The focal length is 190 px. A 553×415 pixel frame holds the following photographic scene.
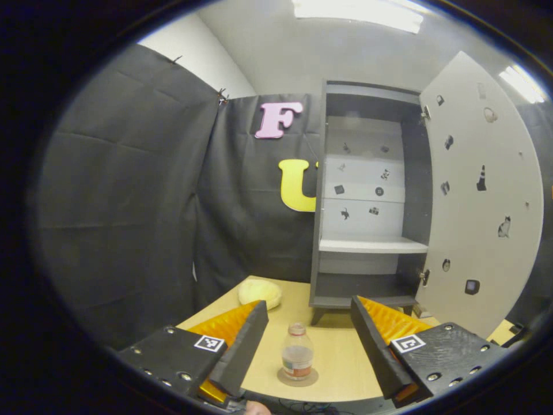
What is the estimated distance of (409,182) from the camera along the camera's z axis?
23.58 inches

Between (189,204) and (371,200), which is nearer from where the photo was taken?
(371,200)

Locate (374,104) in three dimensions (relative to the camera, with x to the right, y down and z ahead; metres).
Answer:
(0.350, -0.460, 0.527)

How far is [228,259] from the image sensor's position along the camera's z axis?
1.014 meters

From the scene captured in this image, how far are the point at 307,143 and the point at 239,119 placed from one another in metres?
0.508

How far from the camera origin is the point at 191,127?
964 millimetres

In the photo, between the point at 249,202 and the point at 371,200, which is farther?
the point at 249,202

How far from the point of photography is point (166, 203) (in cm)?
84.5

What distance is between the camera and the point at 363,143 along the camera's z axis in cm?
71.8

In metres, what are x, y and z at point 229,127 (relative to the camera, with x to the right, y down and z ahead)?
(-0.334, -0.599, 1.098)

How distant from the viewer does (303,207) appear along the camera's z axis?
2.964 ft

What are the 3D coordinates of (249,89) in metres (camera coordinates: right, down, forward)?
(-0.488, -1.900, 2.126)

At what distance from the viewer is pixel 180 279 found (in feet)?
2.796

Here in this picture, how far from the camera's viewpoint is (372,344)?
0.221 feet

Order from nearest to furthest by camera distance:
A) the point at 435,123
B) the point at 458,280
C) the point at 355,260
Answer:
the point at 458,280 → the point at 435,123 → the point at 355,260

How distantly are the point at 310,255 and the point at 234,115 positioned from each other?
1119 millimetres

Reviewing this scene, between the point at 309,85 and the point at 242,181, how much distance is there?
6.808 feet

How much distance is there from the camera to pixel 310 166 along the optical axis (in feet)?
3.048

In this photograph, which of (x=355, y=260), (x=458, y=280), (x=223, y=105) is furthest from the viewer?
(x=223, y=105)

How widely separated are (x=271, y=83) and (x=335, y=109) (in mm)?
2157

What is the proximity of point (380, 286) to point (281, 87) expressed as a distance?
283.9cm

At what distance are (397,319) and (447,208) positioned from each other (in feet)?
1.428

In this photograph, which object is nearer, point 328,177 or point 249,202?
point 328,177
